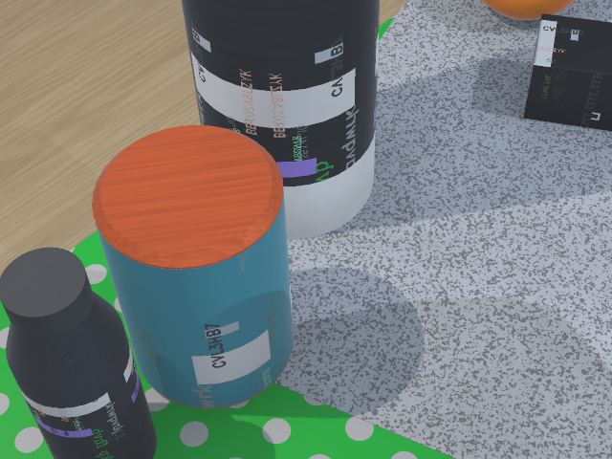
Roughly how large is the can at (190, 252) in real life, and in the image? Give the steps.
True size: about 12.5 cm
Endpoints: (182, 126), (202, 408)
Size in the image = sqrt((202 - 182)^2 + (408 - 126)^2) = 283 px
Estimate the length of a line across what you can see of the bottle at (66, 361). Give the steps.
True size: about 4.2 cm
Endpoints: (14, 378), (128, 343)
Size in the image = sqrt((128 - 14)^2 + (378 - 343)^2) = 119 px
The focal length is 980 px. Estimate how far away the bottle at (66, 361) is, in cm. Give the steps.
Depth = focal length * true size / size in the image = 980 * 4.2 / 119 = 34.6 cm
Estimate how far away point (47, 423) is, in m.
0.373
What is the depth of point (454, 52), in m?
0.589
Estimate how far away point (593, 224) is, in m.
0.500
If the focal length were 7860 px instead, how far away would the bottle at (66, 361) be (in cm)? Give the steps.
Depth = focal length * true size / size in the image = 7860 * 4.2 / 119 = 277.4 cm
